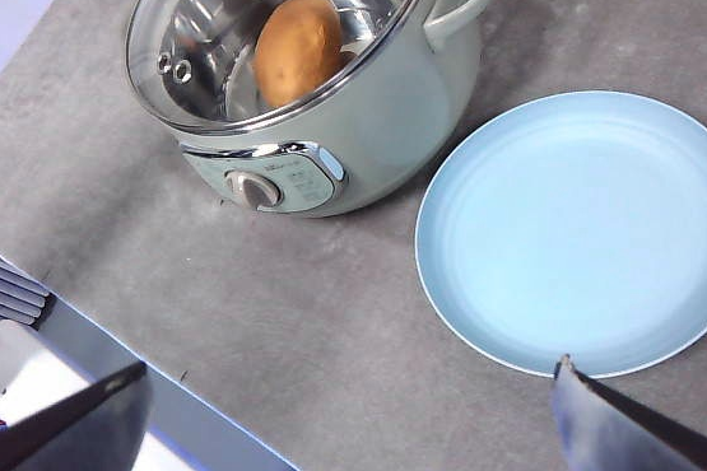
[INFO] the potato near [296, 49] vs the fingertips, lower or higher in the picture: higher
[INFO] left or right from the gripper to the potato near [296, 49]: left
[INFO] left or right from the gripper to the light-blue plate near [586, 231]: right
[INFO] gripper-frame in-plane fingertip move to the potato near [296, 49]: left by 4.1 centimetres, up by 6.9 centimetres
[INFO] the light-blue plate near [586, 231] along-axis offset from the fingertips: 24.7 centimetres
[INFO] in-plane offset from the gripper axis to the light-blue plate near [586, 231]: right by 15.4 centimetres, down by 4.3 centimetres
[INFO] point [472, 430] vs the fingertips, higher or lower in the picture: lower
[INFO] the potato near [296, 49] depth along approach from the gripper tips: 32.6 centimetres
